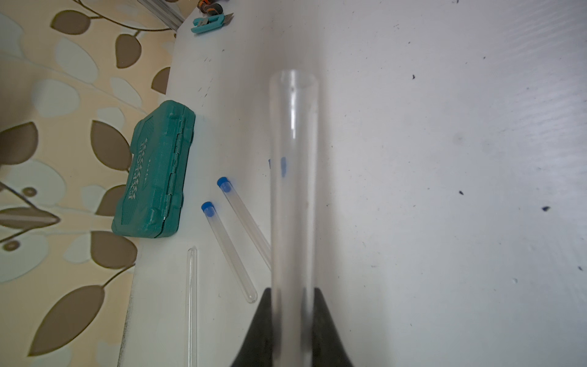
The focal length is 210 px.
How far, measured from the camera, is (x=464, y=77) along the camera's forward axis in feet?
0.527

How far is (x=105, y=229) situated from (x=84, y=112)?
250 millimetres

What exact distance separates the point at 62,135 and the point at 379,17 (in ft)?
1.998

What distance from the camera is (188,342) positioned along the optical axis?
289 millimetres

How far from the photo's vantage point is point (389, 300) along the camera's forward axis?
0.522 feet

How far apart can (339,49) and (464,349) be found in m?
0.275

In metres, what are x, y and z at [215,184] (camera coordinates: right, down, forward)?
(-0.124, 0.002, 0.330)

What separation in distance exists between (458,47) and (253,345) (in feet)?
0.773

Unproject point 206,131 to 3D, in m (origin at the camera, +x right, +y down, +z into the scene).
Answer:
(-0.162, -0.091, 0.386)

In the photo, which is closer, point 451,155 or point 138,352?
point 451,155

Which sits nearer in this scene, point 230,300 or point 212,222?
point 230,300

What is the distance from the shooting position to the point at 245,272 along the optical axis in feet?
0.831

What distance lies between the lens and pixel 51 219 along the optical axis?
0.391 metres

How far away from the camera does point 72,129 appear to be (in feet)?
1.428

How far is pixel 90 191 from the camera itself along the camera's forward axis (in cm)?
44.2

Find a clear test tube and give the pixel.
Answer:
(293, 190)

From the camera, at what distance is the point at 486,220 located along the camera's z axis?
0.447ft

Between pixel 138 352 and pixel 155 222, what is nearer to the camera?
pixel 155 222
